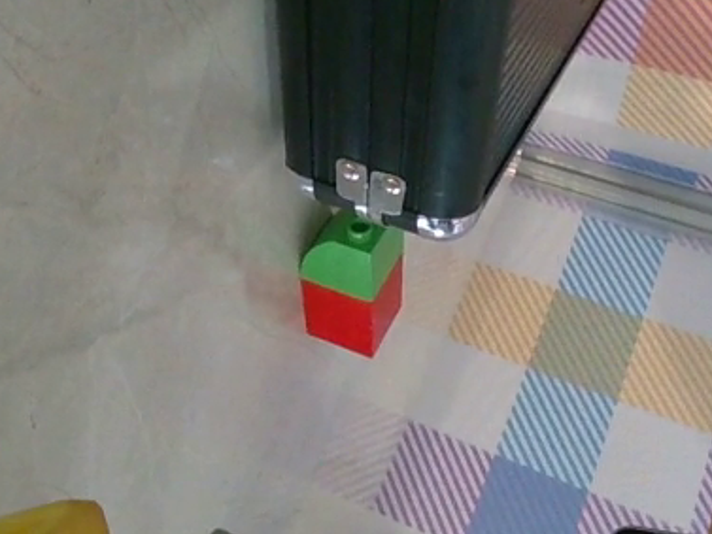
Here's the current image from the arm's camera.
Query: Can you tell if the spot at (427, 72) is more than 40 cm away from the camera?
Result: no
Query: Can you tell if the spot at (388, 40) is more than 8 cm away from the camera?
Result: yes
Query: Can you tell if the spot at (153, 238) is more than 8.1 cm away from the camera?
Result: yes
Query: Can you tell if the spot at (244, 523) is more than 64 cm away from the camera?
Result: no
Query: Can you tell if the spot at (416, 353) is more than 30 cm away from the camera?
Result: yes
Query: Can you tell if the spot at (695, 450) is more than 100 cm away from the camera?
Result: no
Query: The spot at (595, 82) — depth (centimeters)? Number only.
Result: 64.1
